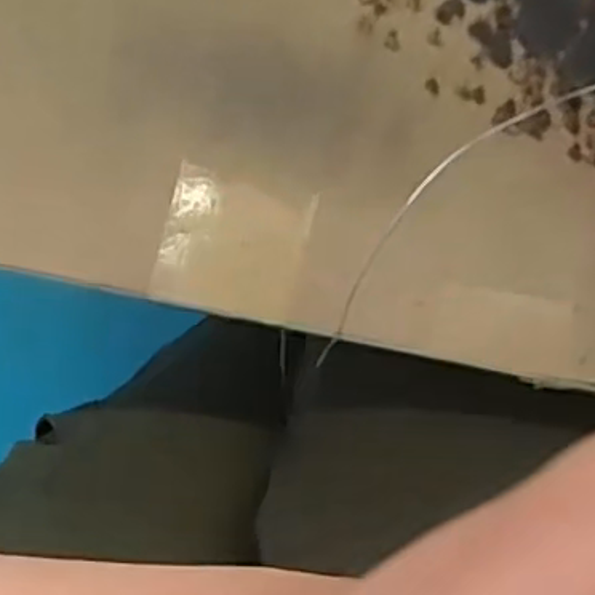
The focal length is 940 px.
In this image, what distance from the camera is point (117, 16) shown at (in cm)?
29.8

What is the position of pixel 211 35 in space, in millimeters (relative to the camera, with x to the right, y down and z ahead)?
(-28, -84, 303)

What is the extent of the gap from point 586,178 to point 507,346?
0.198ft

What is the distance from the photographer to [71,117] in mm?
295

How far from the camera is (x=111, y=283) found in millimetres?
292

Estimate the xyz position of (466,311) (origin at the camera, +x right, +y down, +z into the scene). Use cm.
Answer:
(5.4, 0.4, 30.9)

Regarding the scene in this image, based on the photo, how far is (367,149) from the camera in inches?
12.09

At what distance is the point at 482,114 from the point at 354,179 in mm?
47

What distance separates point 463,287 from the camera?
1.011 ft

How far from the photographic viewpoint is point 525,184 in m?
0.312

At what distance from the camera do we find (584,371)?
308 millimetres

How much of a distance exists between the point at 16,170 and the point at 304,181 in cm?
9.2

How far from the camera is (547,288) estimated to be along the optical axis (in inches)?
12.25

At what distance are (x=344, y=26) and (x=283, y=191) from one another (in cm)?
5.7

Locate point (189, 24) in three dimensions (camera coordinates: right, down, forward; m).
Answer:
(-0.035, -0.088, 0.302)

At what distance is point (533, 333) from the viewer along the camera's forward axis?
31.0 cm

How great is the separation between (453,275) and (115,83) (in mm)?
124

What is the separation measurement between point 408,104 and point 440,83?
0.012 meters
